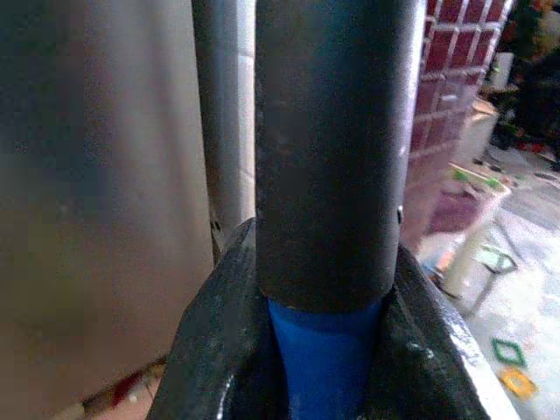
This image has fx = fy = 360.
In terms of distance to the camera, which is greater: the point at (x=466, y=220) or the point at (x=260, y=271)?
The point at (x=466, y=220).
Can you tell how far the point at (x=402, y=295) is from the camera?
65 millimeters.
Farther one, the point at (x=82, y=405) or the point at (x=352, y=202)?
The point at (x=82, y=405).
What is the depth value of the point at (x=241, y=290)?
64 millimeters.
How far does the point at (x=260, y=271) sit from the point at (x=352, y=202)?
20 millimeters.
Is the point at (x=467, y=243) less than 2000 millimeters from the camera? True or false?
True.
